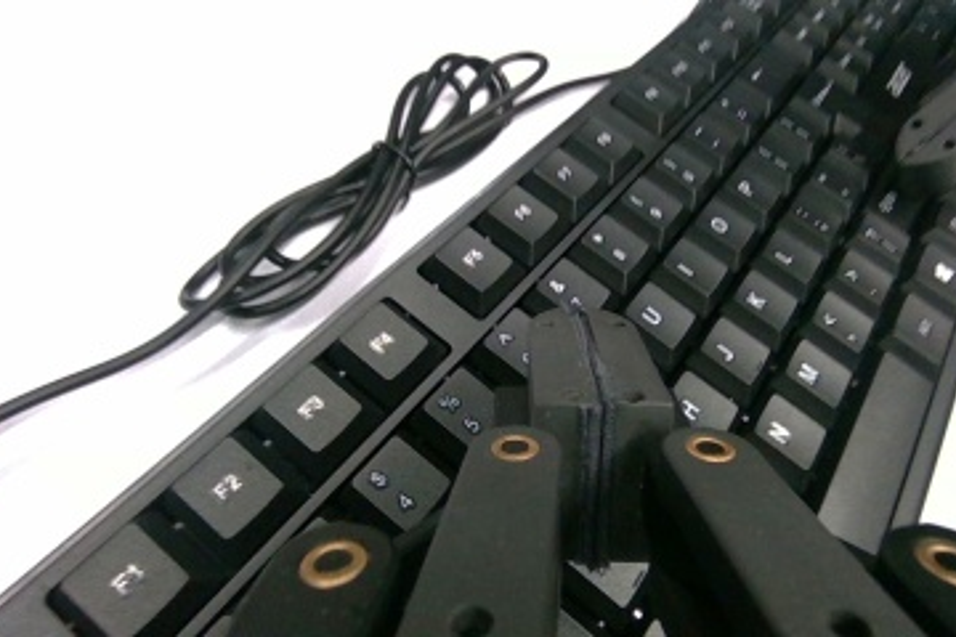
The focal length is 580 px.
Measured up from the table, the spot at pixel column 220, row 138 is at 0 centimetres.
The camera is 13 centimetres above the table.
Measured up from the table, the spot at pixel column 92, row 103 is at 0 centimetres.
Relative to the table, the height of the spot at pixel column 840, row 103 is 2 centimetres.
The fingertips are 3 centimetres off the table.
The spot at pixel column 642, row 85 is 2 centimetres above the table.
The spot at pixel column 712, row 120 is 2 centimetres above the table.
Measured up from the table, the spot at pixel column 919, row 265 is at 2 centimetres.
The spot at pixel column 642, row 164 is 2 centimetres above the table.
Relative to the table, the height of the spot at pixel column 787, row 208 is 2 centimetres.
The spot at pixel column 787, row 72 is 2 centimetres above the table.
